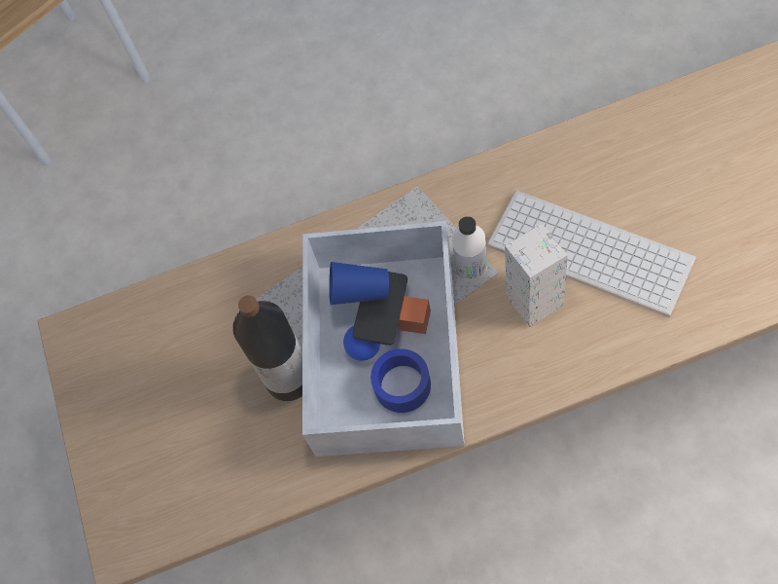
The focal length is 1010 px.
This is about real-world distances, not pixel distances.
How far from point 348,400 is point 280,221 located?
102.1 cm

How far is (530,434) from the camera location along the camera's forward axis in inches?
93.59

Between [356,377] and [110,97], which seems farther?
[110,97]

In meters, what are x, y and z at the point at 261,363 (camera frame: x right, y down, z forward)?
(-0.210, 0.118, 1.665)

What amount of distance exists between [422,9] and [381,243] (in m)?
1.368

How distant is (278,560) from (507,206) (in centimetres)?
98.9

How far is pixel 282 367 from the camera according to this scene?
66.60 inches

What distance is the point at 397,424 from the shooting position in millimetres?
1649

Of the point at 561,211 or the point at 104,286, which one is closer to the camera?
the point at 561,211

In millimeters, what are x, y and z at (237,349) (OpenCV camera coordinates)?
(-281, 108, 1880)

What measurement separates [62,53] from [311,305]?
1716 millimetres

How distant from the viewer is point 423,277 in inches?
74.63

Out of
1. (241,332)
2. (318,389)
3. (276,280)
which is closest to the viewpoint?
(241,332)

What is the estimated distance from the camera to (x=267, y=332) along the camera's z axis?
1600 mm

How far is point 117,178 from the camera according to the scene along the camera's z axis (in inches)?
112.29

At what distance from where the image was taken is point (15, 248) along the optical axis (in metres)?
2.787

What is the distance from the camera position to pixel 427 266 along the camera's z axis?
1.906 meters
